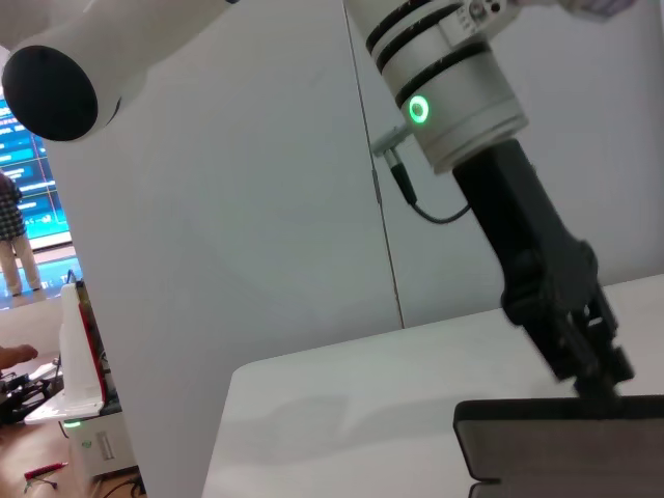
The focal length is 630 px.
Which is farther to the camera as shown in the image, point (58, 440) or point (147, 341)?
point (58, 440)

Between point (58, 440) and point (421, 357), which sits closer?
point (421, 357)

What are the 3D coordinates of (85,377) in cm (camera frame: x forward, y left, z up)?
(202.8, 81.0, -40.3)

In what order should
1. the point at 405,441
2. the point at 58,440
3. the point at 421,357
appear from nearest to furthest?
the point at 405,441
the point at 421,357
the point at 58,440

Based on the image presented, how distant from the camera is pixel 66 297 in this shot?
6.489 ft

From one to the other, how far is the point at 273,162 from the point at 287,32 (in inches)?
5.89

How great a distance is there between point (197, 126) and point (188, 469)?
1.488 ft

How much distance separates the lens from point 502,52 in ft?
2.454

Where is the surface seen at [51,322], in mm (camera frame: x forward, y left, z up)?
(3877, 1757, -434)

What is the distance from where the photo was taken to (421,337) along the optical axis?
0.759 metres

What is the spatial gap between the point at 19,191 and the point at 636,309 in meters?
4.321

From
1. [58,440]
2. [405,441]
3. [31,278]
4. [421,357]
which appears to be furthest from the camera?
[31,278]

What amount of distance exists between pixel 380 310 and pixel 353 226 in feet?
0.378

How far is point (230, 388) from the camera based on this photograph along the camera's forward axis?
2.323ft

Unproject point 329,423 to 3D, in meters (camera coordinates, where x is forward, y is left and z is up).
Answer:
(0.591, 0.009, -0.162)

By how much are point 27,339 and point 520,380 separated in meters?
3.667

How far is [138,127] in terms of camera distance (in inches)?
29.50

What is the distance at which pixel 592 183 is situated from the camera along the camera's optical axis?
0.787 m

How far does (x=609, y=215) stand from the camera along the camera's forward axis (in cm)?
79.6

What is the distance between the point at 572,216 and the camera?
0.794 metres

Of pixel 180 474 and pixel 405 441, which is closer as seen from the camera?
pixel 405 441

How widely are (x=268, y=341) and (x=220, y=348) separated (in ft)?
0.203

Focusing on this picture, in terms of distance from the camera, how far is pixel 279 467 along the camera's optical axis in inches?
20.89
